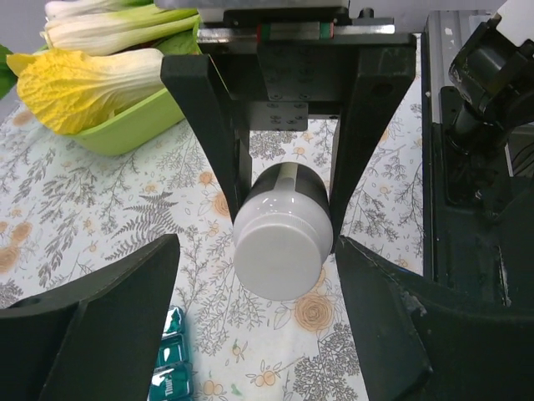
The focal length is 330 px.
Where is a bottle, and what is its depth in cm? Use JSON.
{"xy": [282, 225], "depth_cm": 13.7}
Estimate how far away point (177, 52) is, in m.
0.528
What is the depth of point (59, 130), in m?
0.393
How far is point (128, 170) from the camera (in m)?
0.483
